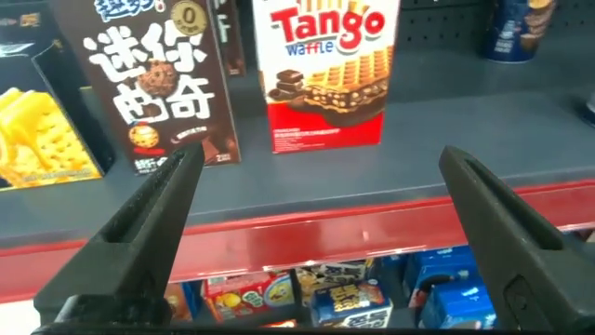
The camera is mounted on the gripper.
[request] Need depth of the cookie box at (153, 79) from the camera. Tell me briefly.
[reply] Approximately 0.208 m.
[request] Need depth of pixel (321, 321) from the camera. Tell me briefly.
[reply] Approximately 0.423 m.
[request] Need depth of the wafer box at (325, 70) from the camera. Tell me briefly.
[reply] Approximately 0.229 m.
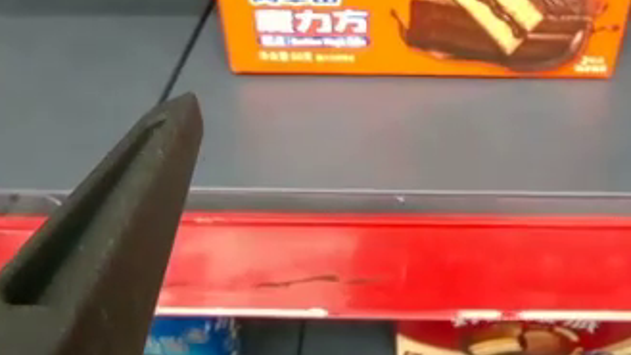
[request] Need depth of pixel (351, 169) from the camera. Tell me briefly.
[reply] Approximately 0.257 m.
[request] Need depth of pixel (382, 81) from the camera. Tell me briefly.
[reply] Approximately 0.304 m.
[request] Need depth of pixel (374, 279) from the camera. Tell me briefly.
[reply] Approximately 0.253 m.
